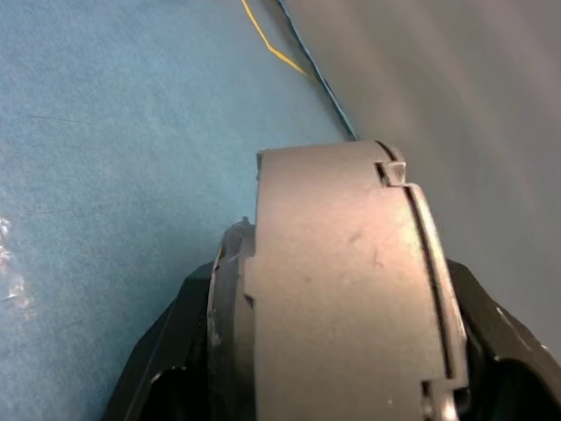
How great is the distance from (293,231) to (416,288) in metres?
0.024

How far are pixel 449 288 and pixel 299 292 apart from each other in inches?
1.07

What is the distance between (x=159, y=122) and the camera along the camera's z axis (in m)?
0.153

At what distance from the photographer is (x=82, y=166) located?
109 millimetres

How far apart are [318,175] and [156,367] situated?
4.7cm

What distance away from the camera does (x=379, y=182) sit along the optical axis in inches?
2.87

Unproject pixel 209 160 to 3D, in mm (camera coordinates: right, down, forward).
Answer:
(-33, -24, 170)

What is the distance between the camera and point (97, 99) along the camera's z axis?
0.129 meters

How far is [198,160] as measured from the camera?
16.2 cm

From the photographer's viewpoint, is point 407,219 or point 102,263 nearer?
point 407,219

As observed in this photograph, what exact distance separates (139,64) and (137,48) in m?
0.011

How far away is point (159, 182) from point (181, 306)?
0.227 ft

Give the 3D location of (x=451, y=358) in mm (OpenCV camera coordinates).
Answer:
(29, 25, 59)

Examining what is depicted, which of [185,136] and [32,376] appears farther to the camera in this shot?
[185,136]

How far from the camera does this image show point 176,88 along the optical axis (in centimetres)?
17.8

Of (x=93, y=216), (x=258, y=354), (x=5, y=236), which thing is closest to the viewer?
(x=258, y=354)

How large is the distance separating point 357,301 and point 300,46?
2.072ft

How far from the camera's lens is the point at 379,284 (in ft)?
0.206

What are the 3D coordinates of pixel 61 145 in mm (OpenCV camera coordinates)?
(-65, -19, 107)

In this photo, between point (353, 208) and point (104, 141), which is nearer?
point (353, 208)

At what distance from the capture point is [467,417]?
0.214ft

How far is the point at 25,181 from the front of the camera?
92 mm

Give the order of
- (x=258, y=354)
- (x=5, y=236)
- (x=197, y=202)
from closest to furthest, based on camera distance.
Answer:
1. (x=258, y=354)
2. (x=5, y=236)
3. (x=197, y=202)
